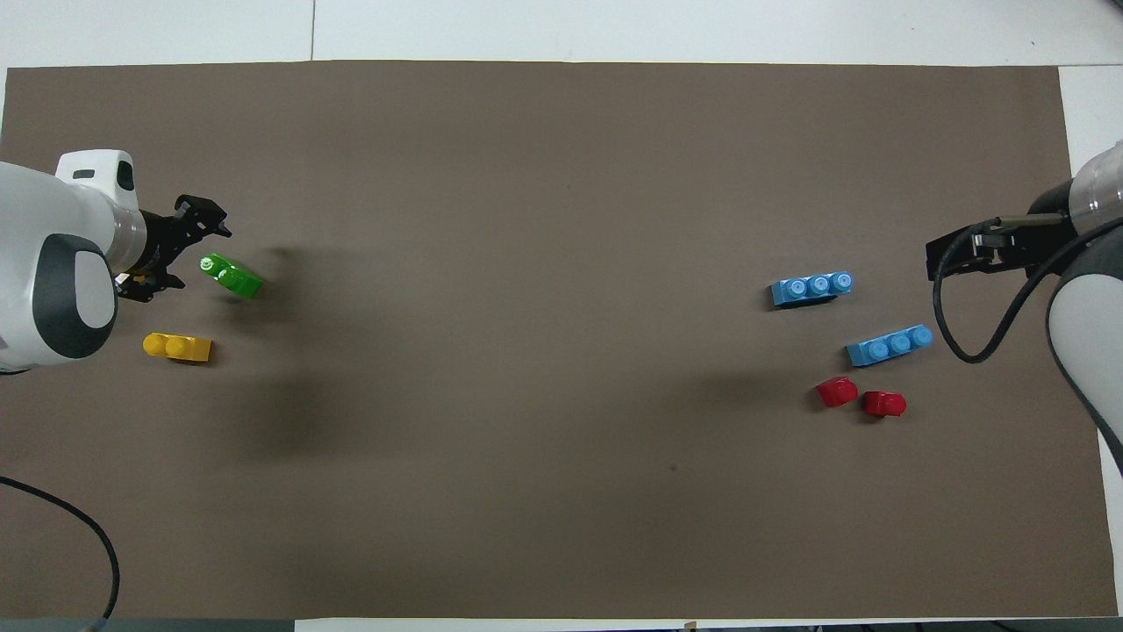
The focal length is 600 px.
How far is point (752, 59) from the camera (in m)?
0.903
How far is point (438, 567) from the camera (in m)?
0.819
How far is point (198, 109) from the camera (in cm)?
89.2
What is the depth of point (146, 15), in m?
0.918
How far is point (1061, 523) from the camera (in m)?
0.820
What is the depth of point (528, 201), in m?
0.880
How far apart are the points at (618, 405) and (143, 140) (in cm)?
80.0
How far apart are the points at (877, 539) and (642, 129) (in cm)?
66.1
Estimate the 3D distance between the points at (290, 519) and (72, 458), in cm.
32.3
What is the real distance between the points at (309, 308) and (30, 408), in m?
0.412
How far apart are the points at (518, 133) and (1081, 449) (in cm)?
91.1
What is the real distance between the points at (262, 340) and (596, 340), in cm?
47.1
